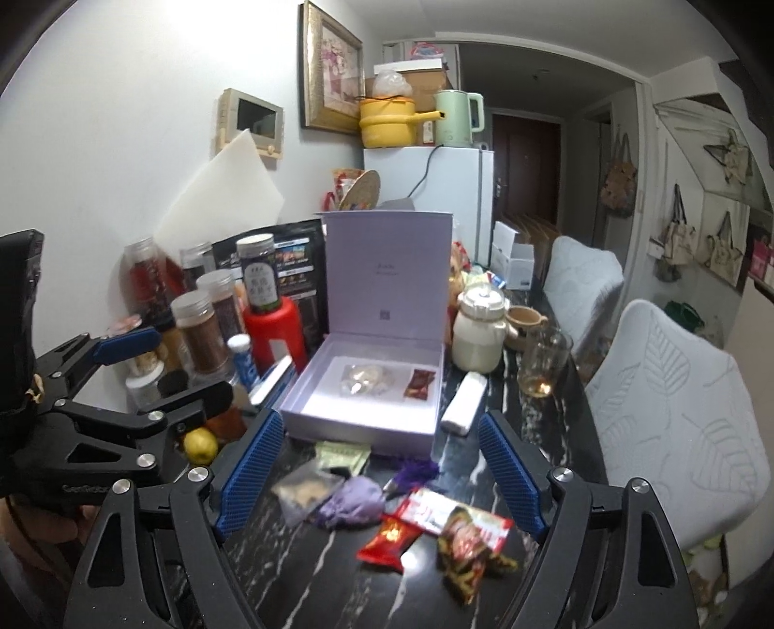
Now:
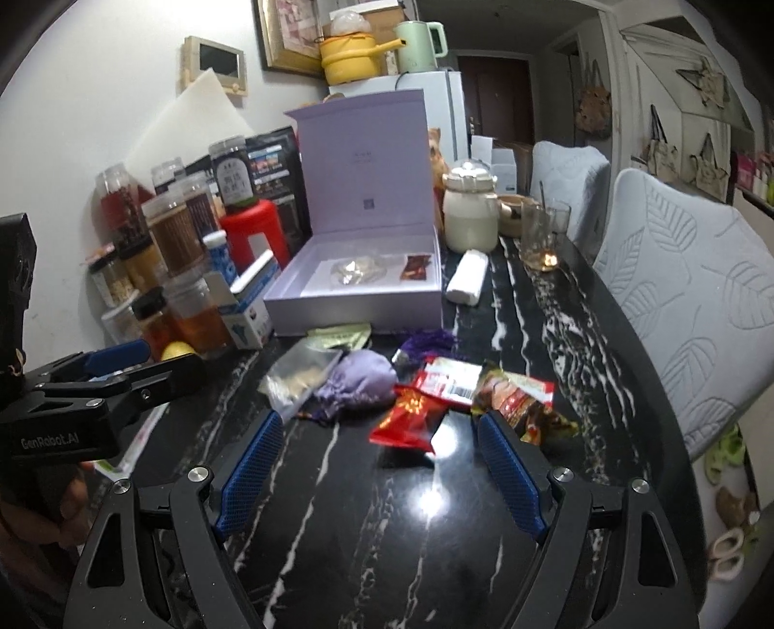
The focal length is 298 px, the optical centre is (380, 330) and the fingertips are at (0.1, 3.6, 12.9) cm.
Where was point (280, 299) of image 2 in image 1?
[295, 411]
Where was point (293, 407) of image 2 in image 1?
[299, 515]
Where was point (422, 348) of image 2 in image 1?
[410, 479]
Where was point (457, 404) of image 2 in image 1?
[429, 531]
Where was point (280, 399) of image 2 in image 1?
[289, 503]
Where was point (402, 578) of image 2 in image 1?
out of view
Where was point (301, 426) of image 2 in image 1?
[305, 528]
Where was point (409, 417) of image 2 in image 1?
[389, 544]
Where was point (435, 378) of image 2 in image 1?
[415, 507]
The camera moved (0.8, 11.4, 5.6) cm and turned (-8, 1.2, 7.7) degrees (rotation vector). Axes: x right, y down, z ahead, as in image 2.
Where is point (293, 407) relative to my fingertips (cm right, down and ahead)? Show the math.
In image 1: (299, 515)
Lens distortion: too large to triangulate
Depth by eye ≈ 26.5 cm
Right of the camera ≈ -8.2 cm
Down from the camera ≈ 7.2 cm
Offset = (right, down, depth) - fingertips = (-8.2, 7.2, 26.5) - (0.1, 3.6, 12.9) = (-8.3, 3.6, 13.6) cm
Between the fingers? no
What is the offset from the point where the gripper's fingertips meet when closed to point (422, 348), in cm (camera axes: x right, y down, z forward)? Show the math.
In image 1: (410, 479)
Lens distortion: too large to triangulate
Depth by eye ≈ 31.6 cm
Right of the camera = (x - centre x) * depth / focal length = (422 - 380) * 31.6 / 298 = 4.5 cm
Down from the camera = (y - centre y) * depth / focal length = (348 - 330) * 31.6 / 298 = 1.9 cm
Offset = (right, down, depth) - fingertips = (4.5, 1.9, 31.6) - (0.1, 3.6, 12.9) = (4.4, -1.7, 18.7) cm
Between the fingers? no
